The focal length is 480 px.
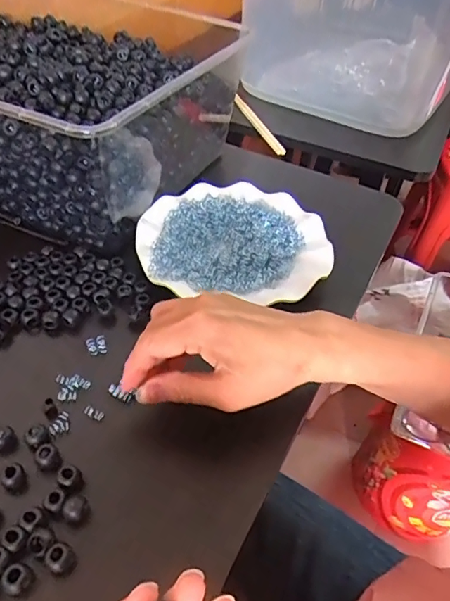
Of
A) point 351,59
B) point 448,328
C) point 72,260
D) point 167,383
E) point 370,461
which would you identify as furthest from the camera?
point 448,328

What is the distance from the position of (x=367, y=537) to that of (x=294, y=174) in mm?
433

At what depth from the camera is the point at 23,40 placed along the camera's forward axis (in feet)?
1.58

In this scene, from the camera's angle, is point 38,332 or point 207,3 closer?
point 38,332

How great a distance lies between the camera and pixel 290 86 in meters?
0.75

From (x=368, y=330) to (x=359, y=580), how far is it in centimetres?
27.4

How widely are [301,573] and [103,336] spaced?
11.79 inches

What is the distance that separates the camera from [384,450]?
93.6 centimetres

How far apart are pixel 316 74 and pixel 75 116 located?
1.403ft

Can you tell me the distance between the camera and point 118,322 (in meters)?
0.42

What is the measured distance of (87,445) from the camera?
342 millimetres

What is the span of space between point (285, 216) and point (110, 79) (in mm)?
217

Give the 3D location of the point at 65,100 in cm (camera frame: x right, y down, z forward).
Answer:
(-14.3, -17.8, 42.8)

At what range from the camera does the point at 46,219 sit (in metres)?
0.48

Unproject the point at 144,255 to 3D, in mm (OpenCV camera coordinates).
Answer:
(-75, -42, 447)

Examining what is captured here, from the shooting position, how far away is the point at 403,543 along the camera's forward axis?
1.02 metres

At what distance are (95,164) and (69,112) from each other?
0.05m

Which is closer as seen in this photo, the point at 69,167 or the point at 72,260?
the point at 69,167

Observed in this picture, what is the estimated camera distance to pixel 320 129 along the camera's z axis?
74.4cm

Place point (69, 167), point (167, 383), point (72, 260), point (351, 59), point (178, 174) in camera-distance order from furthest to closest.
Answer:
point (351, 59) > point (178, 174) > point (72, 260) > point (69, 167) > point (167, 383)

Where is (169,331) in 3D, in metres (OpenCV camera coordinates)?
(-0.035, 0.019, 0.299)

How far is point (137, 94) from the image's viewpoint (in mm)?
472

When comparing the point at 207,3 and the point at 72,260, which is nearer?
the point at 72,260
